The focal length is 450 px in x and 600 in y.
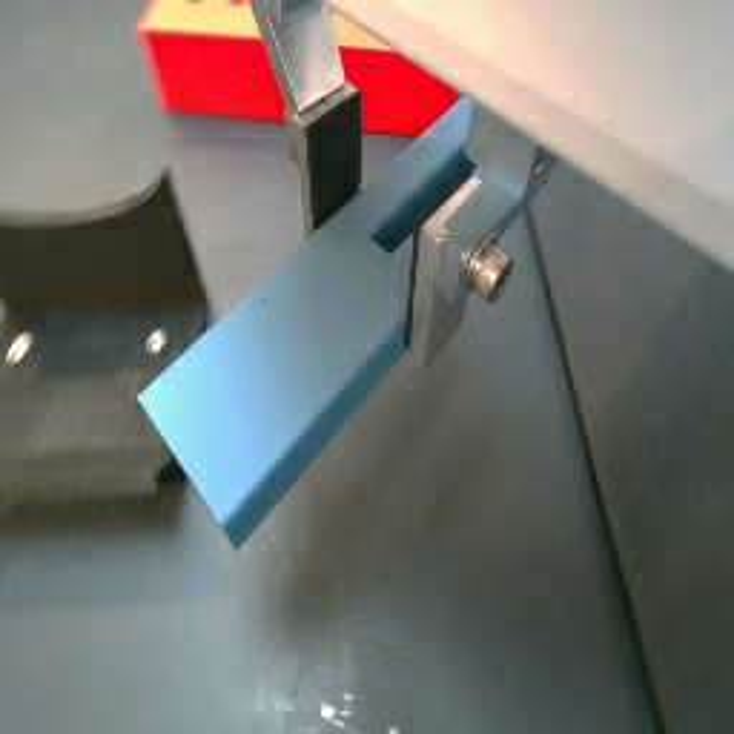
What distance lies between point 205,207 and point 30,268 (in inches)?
4.25

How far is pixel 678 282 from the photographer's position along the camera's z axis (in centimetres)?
21.1

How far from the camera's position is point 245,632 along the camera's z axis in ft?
0.645

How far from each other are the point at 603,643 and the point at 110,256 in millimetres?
279

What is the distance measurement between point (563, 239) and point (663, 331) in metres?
0.077

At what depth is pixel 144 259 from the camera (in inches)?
9.44

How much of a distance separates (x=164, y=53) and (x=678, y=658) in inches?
15.77

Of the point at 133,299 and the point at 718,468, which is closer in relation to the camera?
the point at 718,468

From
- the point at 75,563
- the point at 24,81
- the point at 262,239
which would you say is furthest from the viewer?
the point at 24,81

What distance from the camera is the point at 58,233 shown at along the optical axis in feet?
0.741

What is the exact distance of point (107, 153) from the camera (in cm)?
33.4

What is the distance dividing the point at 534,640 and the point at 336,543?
3.68 inches

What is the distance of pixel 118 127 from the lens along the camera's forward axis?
0.347m

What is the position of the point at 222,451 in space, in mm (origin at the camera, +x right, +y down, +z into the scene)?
(-36, 17, 118)

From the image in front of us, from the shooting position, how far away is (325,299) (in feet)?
0.454

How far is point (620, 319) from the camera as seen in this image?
0.751 ft

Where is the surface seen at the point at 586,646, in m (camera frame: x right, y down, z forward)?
(0.100, 0.092, 0.194)

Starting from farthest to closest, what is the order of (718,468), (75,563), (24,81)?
(24,81), (75,563), (718,468)

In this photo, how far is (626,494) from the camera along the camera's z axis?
20.6 centimetres

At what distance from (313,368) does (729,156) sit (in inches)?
3.78

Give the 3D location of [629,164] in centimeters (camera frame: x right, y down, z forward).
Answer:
(3.8, -2.1, 6.2)

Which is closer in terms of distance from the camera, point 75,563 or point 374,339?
point 374,339

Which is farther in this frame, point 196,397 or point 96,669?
point 96,669
